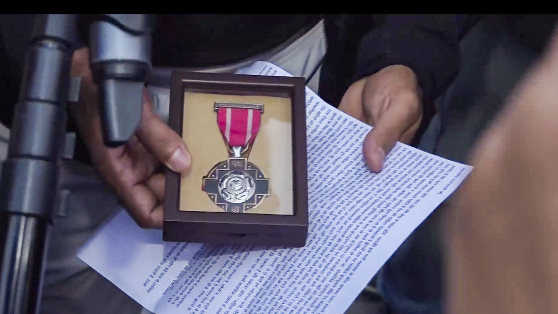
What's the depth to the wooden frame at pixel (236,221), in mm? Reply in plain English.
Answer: The range from the camera to the wooden frame at pixel (236,221) is 611 millimetres.
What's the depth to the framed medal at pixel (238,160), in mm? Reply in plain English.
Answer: The range from the camera to the framed medal at pixel (238,160) is 663 millimetres.
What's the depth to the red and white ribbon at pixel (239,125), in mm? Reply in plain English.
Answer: The range from the camera to the red and white ribbon at pixel (239,125) is 666 millimetres.
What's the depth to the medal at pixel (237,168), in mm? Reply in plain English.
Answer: The range from the camera to the medal at pixel (237,168) is 660 millimetres.
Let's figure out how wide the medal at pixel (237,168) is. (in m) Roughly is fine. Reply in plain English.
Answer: Side to side, the width of the medal at pixel (237,168) is about 0.05 metres.
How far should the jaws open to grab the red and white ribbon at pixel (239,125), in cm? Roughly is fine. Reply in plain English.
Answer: The red and white ribbon at pixel (239,125) measures 4 centimetres across.
